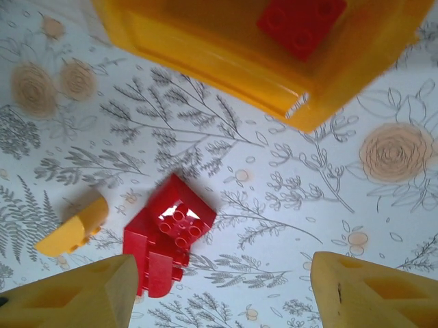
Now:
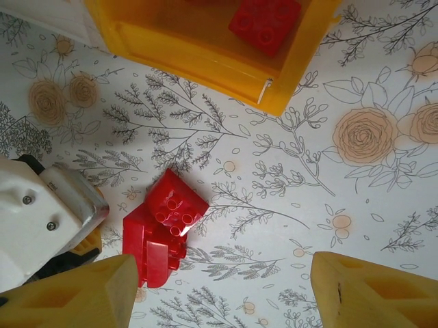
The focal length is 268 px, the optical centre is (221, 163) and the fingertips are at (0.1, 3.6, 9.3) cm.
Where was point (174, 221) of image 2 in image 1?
[179, 232]
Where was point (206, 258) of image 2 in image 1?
[210, 266]
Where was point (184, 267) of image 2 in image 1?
[186, 273]
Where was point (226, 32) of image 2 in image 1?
[253, 28]
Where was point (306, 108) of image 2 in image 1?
[334, 119]
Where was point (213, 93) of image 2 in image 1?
[232, 99]
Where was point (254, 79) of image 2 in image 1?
[286, 91]
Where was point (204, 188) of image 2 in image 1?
[212, 196]
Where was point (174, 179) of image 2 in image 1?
[180, 187]
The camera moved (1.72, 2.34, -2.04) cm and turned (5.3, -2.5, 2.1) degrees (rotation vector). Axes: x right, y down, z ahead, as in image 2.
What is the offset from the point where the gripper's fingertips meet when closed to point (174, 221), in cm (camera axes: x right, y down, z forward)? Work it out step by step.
Match in image 1: (179, 232)
Lens distortion: small
Without the rotation = (179, 232) rotated by (-5.3, 2.5, -2.1) degrees = (193, 260)
Parallax in y = 260 − 221 = 39 px
Pixels from centre = 260 − 163 = 97 px
Depth = (focal length × move down − pixels from centre × move ahead) / parallax = (268 × 2.34 − 97 × (-2.04)) / 39 = (627.12 − (-197.88)) / 39 = 825 / 39 = 21.2 cm
Right of the camera = (x − centre x) × depth / focal length = (174 − 221) × 21.2 / 268 = -3.7 cm
Down from the camera = (y − centre y) × depth / focal length = (221 − 163) × 21.2 / 268 = 4.6 cm
Offset = (right, down, depth) − fingertips = (-3.7, 4.6, 21.2) − (0.1, 3.6, 9.3) = (-3.8, 1.0, 11.9) cm
Would closing now pinch that exact spot? no
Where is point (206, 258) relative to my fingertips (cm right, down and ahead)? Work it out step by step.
Match in image 1: (210, 266)
Lens distortion: small
Without the rotation = (210, 266) rotated by (-5.3, 2.5, -2.1) degrees = (226, 296)
Parallax in y = 296 − 258 = 38 px
Pixels from centre = 296 − 163 = 133 px
Depth = (focal length × move down − pixels from centre × move ahead) / parallax = (268 × 2.34 − 133 × (-2.04)) / 38 = (627.12 − (-271.32)) / 38 = 898.44 / 38 = 23.6 cm
Right of the camera = (x − centre x) × depth / focal length = (206 − 221) × 23.6 / 268 = -1.3 cm
Down from the camera = (y − centre y) × depth / focal length = (258 − 163) × 23.6 / 268 = 8.4 cm
Offset = (right, down, depth) − fingertips = (-1.3, 8.4, 23.6) − (0.1, 3.6, 9.3) = (-1.4, 4.8, 14.3) cm
Would closing now pinch that exact spot? no
